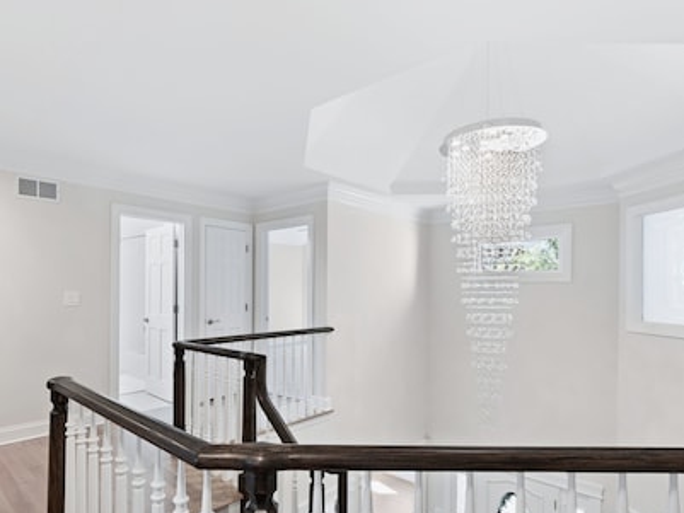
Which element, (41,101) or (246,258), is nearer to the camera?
(41,101)

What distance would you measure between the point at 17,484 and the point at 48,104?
2.44 metres

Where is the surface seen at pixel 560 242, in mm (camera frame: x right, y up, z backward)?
(2315, 115, -5284)

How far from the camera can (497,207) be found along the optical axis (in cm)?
354

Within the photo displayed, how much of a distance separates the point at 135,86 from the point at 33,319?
2300 millimetres

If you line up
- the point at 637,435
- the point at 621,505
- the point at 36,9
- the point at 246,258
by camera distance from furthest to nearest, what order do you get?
the point at 246,258 > the point at 637,435 > the point at 36,9 > the point at 621,505

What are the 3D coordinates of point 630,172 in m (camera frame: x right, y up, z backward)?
(2.56, 0.72, -4.55)

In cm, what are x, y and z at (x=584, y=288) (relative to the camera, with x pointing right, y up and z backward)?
(246, -37, -505)

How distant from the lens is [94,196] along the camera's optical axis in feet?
13.2

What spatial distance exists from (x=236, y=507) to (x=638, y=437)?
3790 mm

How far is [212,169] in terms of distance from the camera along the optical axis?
4241 mm

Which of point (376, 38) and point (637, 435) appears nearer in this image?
point (376, 38)

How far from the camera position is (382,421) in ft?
17.8

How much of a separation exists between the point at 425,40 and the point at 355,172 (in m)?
2.48

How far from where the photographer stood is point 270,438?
3.56m

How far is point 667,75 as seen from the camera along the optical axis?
339 centimetres

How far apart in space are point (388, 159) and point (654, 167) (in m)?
2.27

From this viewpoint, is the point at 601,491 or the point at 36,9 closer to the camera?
the point at 36,9

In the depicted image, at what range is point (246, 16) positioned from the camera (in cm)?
202

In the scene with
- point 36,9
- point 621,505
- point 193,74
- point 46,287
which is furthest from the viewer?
point 46,287

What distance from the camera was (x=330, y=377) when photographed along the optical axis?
4731 millimetres

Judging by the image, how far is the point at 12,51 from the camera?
211 cm

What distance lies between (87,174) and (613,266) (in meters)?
5.16
